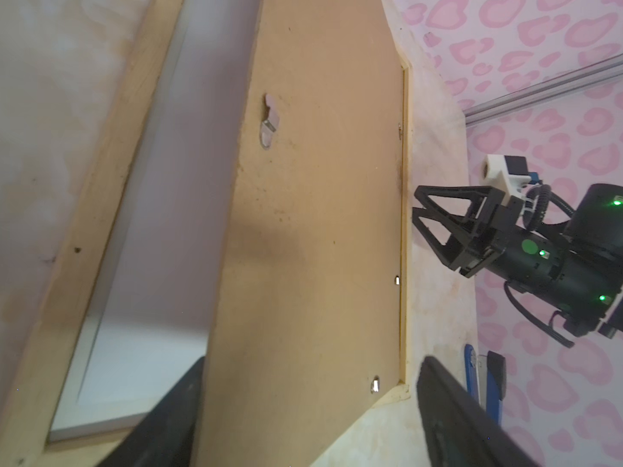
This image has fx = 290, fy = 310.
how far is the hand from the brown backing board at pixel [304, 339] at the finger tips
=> 3.0 cm
